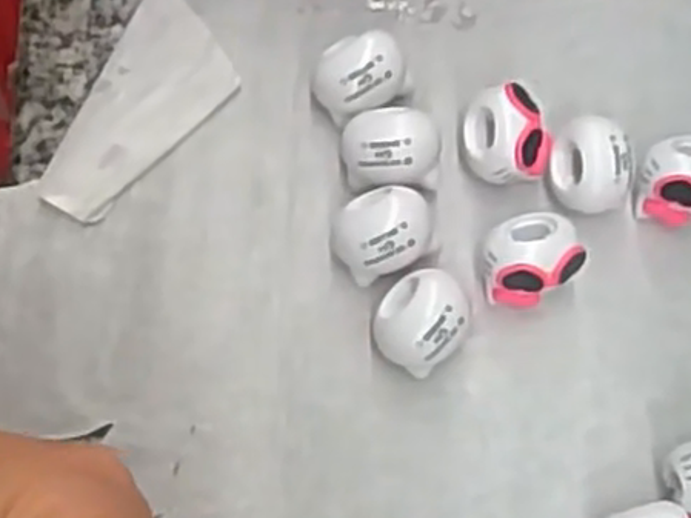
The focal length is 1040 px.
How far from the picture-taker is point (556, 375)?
0.27 m

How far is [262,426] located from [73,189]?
0.08 meters

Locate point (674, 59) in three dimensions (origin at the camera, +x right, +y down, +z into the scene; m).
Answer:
(0.091, -0.055, 0.295)

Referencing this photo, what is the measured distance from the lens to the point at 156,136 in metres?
0.28

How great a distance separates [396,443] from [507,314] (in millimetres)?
45

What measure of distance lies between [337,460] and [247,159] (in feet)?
0.28

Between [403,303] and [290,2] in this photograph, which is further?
[290,2]

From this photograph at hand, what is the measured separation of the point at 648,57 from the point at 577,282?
0.223 ft

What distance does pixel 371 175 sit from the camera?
0.887ft

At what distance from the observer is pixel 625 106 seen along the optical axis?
0.946ft

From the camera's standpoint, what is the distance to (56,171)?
271 mm

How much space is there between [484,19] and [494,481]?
130 mm

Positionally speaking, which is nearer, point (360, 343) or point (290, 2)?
point (360, 343)

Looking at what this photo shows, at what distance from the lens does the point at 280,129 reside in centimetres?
28.6

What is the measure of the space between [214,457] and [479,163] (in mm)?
103

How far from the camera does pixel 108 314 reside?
10.31 inches

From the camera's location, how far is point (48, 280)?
0.27 m

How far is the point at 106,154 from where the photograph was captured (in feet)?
0.89

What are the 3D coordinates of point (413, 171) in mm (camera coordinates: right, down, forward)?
(17, -22, 267)

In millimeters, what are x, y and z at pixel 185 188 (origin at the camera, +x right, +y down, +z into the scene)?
(-43, -19, 276)

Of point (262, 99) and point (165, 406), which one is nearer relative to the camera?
point (165, 406)
